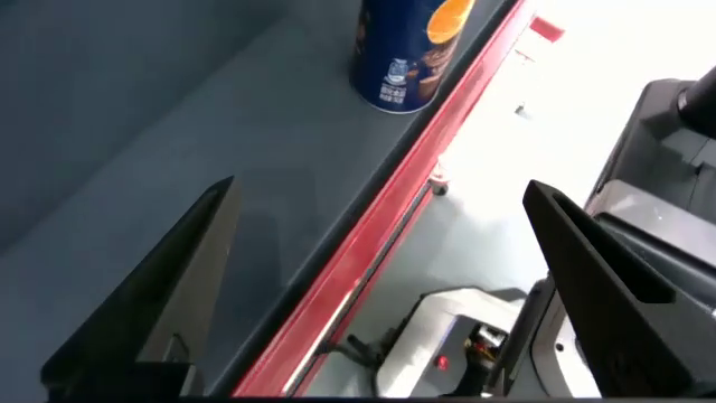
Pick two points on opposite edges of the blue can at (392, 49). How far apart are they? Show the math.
True size ≈ 6.0 cm
Edge pixels: (356, 44), (450, 59)
Size in pixels = √((450 - 356)² + (59 - 44)²) = 95 px
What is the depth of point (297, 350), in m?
0.204
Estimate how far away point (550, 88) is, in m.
1.612
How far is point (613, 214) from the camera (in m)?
0.409
